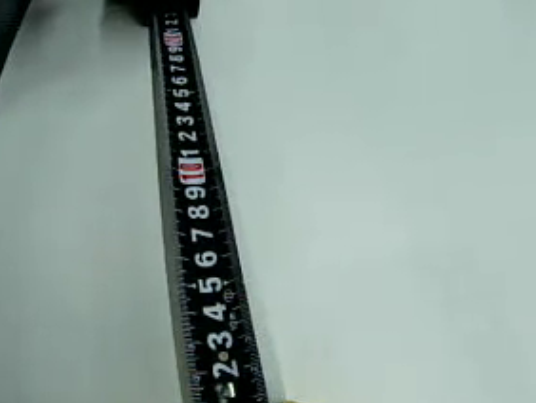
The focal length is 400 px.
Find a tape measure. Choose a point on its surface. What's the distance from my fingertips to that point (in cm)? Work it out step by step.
Where the fingertips would meet: pixel (250, 391), depth: about 12.5 cm
Tape measure: pixel (215, 329), depth: about 12.1 cm
Ahead = object depth - fingertip depth = 12.1 - 12.5 = -0.4 cm
Right of the fingertips: about -1.1 cm
Down from the fingertips: about -2.4 cm
Distance = sqrt(ahead^2 + right^2 + down^2) = sqrt((-0.4)^2 + (-1.1)^2 + (-2.4)^2) = 2.7 cm
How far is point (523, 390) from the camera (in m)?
0.118
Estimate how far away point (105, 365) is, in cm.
13.2
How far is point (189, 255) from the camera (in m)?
0.143
